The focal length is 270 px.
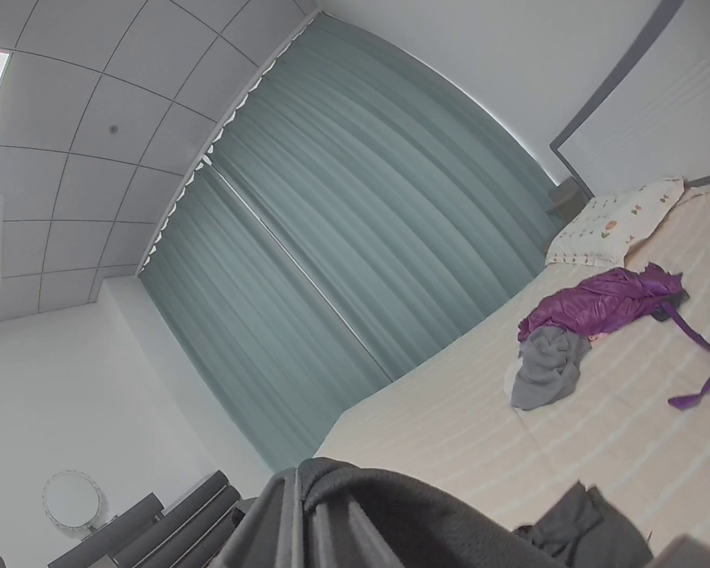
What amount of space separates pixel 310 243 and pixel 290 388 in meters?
1.22

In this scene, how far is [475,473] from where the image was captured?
18.78 inches

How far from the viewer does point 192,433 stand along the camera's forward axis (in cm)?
197.4

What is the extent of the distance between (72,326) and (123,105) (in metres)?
2.25

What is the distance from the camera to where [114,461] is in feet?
4.74

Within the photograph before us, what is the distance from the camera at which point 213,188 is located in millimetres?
2247

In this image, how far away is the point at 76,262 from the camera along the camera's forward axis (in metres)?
1.78

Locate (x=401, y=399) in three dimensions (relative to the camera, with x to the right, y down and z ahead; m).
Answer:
(0.233, 0.535, 1.233)

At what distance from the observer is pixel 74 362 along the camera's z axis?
169.6 cm

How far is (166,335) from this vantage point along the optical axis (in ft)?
8.01

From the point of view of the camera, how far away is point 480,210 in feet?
5.66

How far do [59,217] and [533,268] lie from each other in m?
3.46

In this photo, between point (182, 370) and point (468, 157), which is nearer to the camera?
point (468, 157)

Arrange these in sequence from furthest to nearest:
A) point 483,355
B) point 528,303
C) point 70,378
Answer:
point 70,378 → point 528,303 → point 483,355

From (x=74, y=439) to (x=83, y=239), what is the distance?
180.9cm

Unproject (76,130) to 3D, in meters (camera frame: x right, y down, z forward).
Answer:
(-1.743, -1.150, 1.139)

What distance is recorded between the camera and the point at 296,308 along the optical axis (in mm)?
2106

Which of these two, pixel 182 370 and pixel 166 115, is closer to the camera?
pixel 166 115

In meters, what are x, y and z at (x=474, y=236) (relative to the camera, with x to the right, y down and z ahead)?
(0.766, -0.309, 1.746)

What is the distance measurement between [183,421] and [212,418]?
310 mm

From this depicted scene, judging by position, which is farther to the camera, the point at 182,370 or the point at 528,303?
the point at 182,370

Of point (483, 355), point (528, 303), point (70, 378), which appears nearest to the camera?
point (483, 355)

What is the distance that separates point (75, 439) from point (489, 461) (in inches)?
112.95
